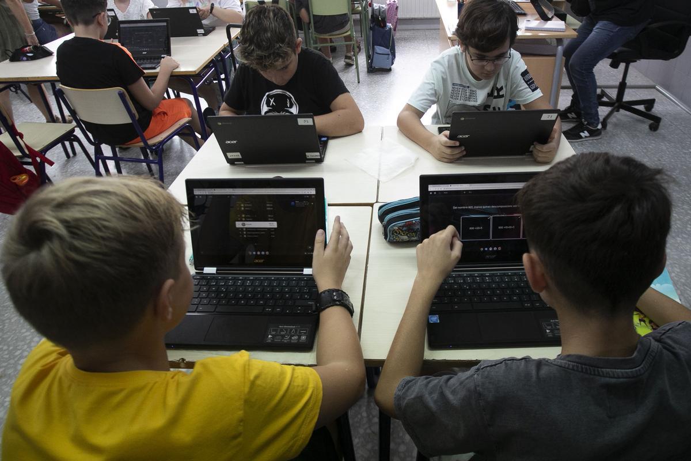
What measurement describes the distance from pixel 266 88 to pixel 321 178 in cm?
108

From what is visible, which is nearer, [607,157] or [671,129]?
[607,157]

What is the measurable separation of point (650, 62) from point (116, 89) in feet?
14.5

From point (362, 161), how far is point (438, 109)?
2.08 ft

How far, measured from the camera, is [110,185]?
0.63m

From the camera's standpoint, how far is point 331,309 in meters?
0.95

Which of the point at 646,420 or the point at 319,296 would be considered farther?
the point at 319,296

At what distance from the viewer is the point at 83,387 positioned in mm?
638

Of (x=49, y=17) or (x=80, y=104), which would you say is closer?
(x=80, y=104)

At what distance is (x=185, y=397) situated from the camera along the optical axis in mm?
640

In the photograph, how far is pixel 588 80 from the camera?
3.03 meters

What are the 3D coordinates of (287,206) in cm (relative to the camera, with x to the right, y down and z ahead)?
(-14, -6, 109)

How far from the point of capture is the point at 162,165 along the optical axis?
2.88 metres

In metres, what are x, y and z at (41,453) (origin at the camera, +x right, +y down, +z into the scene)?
(-0.43, 0.32, 0.62)

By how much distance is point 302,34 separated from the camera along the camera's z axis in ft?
17.7

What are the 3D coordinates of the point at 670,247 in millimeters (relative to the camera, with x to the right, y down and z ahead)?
(1616, 84, 2184)

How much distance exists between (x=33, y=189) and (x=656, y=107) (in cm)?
443

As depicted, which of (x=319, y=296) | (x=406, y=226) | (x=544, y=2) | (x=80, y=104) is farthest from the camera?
(x=544, y=2)

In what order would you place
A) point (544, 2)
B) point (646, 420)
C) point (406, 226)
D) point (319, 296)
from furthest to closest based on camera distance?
1. point (544, 2)
2. point (406, 226)
3. point (319, 296)
4. point (646, 420)

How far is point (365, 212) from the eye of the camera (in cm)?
138

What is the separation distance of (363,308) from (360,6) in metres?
4.55

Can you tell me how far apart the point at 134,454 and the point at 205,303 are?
0.47 meters

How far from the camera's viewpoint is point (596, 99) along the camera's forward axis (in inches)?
123
